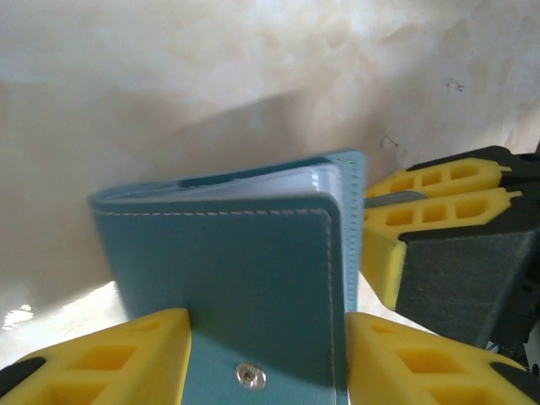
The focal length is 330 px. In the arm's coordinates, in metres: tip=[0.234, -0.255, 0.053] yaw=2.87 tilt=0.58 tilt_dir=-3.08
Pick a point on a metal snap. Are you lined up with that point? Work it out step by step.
Metal snap: pixel (251, 376)
Going straight down, the gripper lands at: (267, 326)
Offset right in the picture: about -0.007 m
Offset up in the picture: about -0.012 m
Picture right, in the arm's axes = (cos(yaw), sin(yaw)) = (cos(2.87), sin(2.87)) = (-0.963, 0.268)
Picture up, in the arm's axes = (-sin(yaw), cos(yaw)) = (-0.268, -0.963)
Move = offset right * picture right + offset up * picture up = -0.007 * (-0.963, 0.268) + (-0.012) * (-0.268, -0.963) = (0.010, 0.010) m
Goal = tip + move = (0.234, -0.255) + (0.010, 0.010) = (0.244, -0.245) m
Length of the move = sqrt(0.010^2 + 0.010^2) = 0.014 m
Lined up (within 0.02 m)? 0.014 < 0.02, so yes
